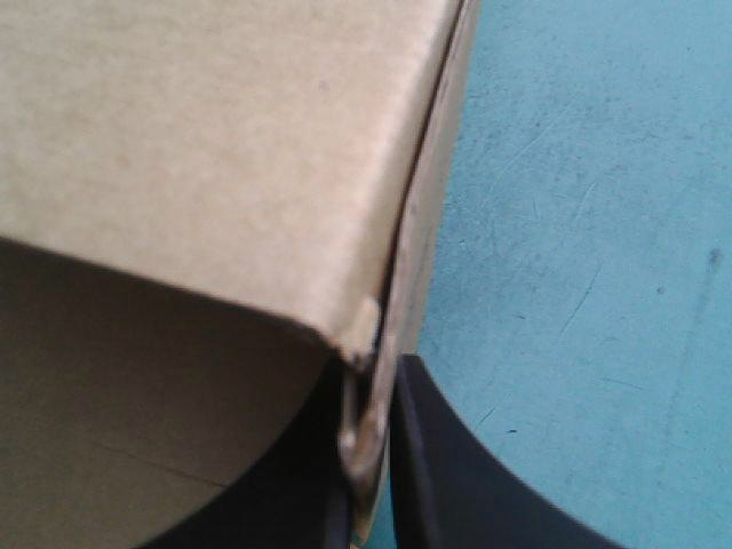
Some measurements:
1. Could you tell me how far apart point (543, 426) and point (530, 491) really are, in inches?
8.2 inches.
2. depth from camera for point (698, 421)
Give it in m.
0.266 metres.
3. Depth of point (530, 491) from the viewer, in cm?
7.3 centimetres.
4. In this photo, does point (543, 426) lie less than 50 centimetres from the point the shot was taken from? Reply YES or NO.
YES.
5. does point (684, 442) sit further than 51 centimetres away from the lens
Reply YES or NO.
NO.
